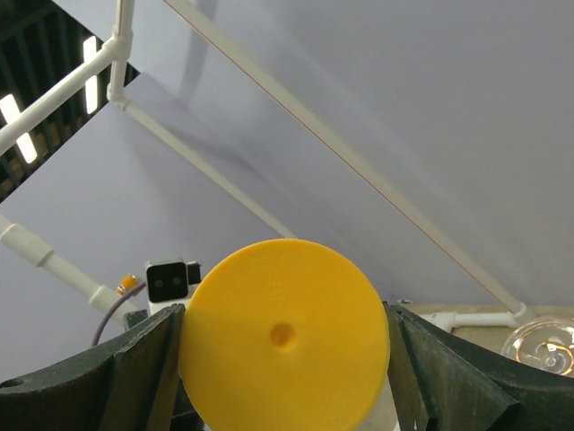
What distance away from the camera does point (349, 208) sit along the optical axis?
907mm

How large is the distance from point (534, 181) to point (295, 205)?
594mm

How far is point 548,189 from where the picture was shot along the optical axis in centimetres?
54.2

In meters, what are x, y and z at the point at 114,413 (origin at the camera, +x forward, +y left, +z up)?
(0.071, 0.032, -0.036)

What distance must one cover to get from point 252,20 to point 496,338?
2.417 ft

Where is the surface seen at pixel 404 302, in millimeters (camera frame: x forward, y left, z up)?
(1091, -330, -244)

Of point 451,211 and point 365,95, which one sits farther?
point 451,211

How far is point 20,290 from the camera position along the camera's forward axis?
2.566 ft

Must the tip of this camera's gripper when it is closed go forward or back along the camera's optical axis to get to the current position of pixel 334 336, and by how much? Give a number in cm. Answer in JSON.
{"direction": "back", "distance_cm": 3.2}

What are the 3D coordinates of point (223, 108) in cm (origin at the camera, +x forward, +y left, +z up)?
(88.2, 14.3, 24.2)

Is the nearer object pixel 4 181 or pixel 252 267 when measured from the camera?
pixel 252 267

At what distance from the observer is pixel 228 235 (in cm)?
96.8

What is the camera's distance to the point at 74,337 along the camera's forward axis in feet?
2.641

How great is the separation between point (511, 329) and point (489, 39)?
1.830 feet

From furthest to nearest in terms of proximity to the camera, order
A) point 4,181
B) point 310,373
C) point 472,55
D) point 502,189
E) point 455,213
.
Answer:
1. point 4,181
2. point 455,213
3. point 502,189
4. point 472,55
5. point 310,373

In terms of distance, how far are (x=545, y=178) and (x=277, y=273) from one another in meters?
0.551

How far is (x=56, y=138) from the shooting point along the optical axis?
11.125 ft

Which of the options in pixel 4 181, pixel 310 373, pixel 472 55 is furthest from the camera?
pixel 4 181

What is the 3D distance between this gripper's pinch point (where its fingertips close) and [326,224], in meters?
0.888

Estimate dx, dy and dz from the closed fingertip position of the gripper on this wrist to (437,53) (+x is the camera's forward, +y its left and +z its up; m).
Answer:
(0.342, -0.190, 0.233)

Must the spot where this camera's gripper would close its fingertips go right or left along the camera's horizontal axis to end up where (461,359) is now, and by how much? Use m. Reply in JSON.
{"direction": "right", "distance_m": 0.037}

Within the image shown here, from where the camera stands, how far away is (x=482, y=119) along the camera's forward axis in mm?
524

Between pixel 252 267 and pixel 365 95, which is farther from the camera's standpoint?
pixel 365 95

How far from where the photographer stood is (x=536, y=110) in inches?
18.47

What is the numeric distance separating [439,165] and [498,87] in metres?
0.176

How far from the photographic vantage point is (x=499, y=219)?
0.643 m

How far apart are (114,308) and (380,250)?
626mm
